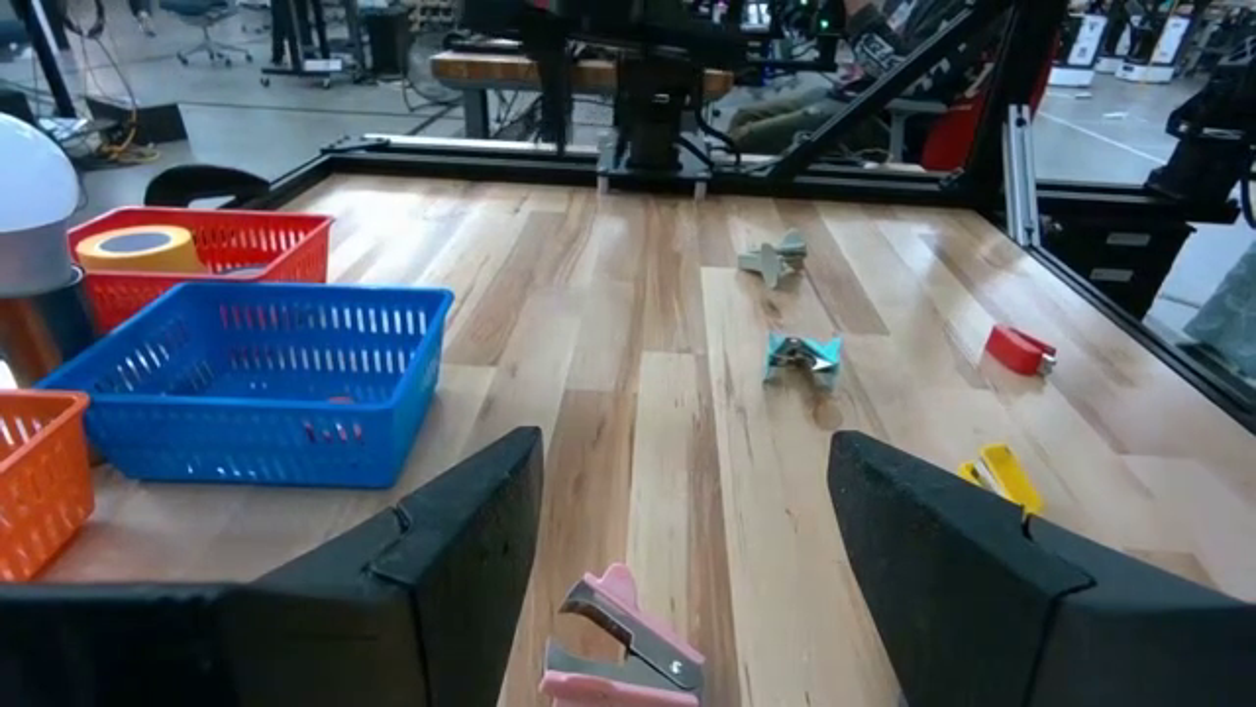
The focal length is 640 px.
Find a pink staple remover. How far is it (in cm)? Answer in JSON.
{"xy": [656, 678], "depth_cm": 22.0}
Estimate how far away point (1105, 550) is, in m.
0.07
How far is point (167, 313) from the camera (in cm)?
34.1
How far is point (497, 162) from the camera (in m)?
0.75
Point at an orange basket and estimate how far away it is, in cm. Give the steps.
Position in the image: (46, 474)
Endpoints: (47, 391), (47, 562)
Apparent span = 562 - 391 = 171 px
Physical span: about 6.9 cm
Depth = focal length * physical span / apparent span = 640 * 6.9 / 171 = 25.8 cm
